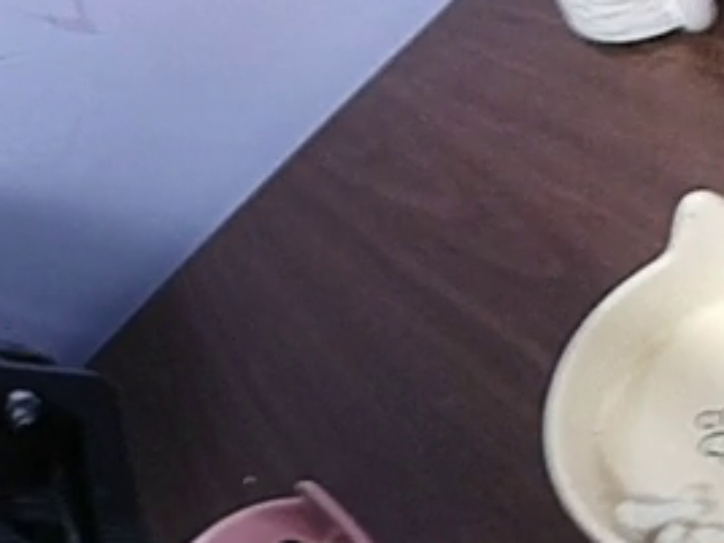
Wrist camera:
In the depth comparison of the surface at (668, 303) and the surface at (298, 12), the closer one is the surface at (668, 303).
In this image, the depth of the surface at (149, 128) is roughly 0.61 meters.
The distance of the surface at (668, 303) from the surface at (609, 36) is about 0.20 meters.
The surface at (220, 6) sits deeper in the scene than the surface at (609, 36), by 0.13 meters.
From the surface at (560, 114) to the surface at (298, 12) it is 0.23 meters.
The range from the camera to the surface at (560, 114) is 0.47 meters.
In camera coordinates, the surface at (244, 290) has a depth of 0.54 meters.
